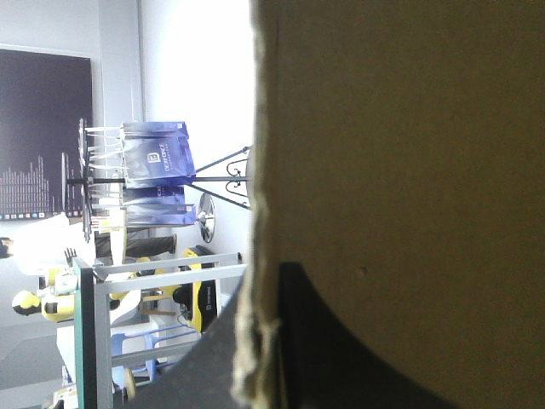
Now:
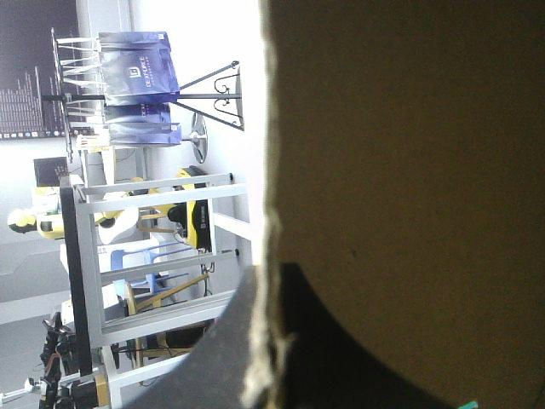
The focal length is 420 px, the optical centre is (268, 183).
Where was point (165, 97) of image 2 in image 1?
[181, 180]
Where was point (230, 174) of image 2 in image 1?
[238, 253]
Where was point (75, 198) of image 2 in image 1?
[94, 278]
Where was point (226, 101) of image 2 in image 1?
[238, 183]
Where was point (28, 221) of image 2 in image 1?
[33, 302]
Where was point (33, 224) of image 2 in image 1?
[37, 306]
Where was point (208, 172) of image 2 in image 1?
[215, 251]
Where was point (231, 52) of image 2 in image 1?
[242, 139]
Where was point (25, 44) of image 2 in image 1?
[45, 130]
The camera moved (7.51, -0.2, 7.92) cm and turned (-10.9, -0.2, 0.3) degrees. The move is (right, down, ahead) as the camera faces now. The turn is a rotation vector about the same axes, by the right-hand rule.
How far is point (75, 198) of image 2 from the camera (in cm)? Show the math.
In image 1: (94, 278)
Lens distortion: small
With the camera's turn undone = (94, 278) rotated by (10.9, 0.2, -0.3) degrees = (100, 197)
Shift in x = 100 - 75 = 25 px
Pixels from centre = 100 - 268 = -168 px
Depth = (focal length · move right - pixels from centre · move ahead) / shift = (420 · 7.51 - (-168) · 7.92) / 25 = (3154.2 - (-1330.56)) / 25 = 4484.76 / 25 = 179.4 cm
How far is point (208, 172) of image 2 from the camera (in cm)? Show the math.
In image 1: (215, 251)
Lens distortion: small
With the camera's turn undone = (215, 251) rotated by (10.9, 0.2, -0.3) degrees = (217, 171)
Shift in x = 217 - 208 = 9 px, too small to triangulate
Depth ≈ 400.9 cm
